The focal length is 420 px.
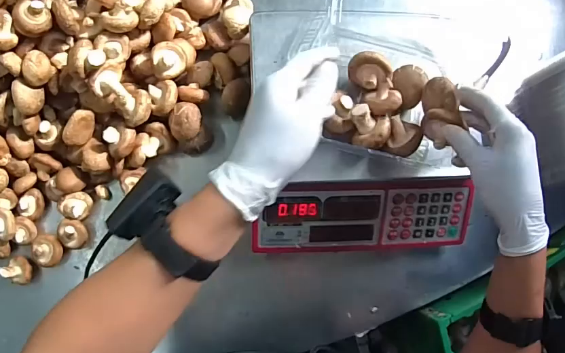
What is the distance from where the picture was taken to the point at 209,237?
318 millimetres

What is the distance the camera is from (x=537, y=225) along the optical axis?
1.065ft

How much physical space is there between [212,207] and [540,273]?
0.31m

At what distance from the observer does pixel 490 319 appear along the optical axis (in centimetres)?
36.4

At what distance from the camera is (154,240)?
30.9cm

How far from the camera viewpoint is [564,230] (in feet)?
1.92

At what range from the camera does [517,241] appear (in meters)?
0.33

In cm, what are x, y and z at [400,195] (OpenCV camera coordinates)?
(15.3, 2.5, 52.4)

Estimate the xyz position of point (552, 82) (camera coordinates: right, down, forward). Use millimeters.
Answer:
(379, -117, 476)

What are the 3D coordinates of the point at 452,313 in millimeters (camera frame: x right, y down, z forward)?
(241, 189, 524)

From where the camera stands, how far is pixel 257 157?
319mm

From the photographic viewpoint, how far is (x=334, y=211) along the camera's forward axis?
521 millimetres

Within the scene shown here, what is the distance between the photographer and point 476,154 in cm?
36.2
